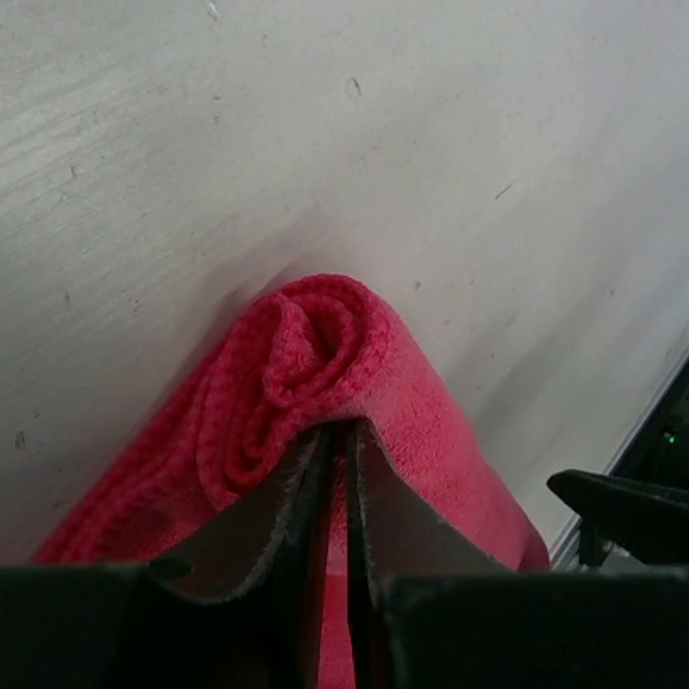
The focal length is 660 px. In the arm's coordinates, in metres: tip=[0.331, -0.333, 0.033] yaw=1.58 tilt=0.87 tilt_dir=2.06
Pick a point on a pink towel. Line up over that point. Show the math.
Pink towel: pixel (319, 352)
Spot straight below the gripper: (270, 382)
Gap right in the picture ~ -0.002 m
Gap up in the picture ~ 0.017 m
Picture right, in the arm's axes = (cos(yaw), sin(yaw)) = (cos(1.58), sin(1.58)) = (-0.009, 1.000)
Picture up, in the arm's axes = (-sin(yaw), cos(yaw)) = (-1.000, -0.009)
Move = gap right * picture right + gap up * picture up = -0.002 * (-0.009, 1.000) + 0.017 * (-1.000, -0.009) = (-0.017, -0.002) m
New position = tip + move = (0.331, -0.333) + (-0.017, -0.002) = (0.314, -0.335) m
Length of the move = sqrt((-0.017)**2 + (-0.002)**2) = 0.017 m
Lined up before moving (within 0.02 m)? 0.017 < 0.02, so yes
